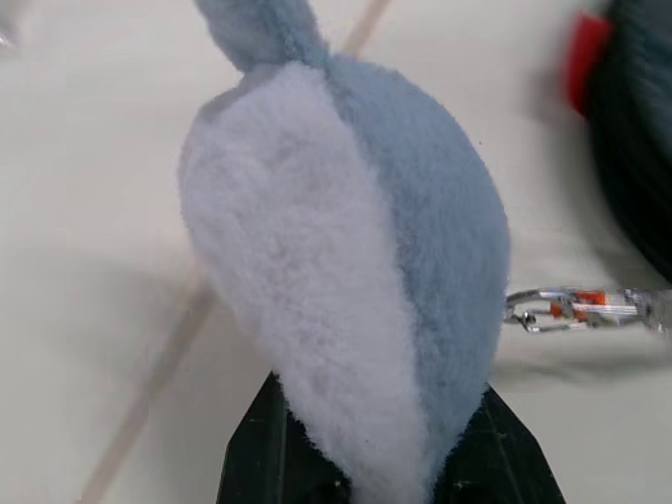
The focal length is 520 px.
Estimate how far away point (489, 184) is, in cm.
7.3
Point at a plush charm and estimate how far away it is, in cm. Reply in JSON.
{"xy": [344, 211], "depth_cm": 6.1}
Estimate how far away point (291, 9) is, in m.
0.07
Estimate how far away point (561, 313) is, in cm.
12.2
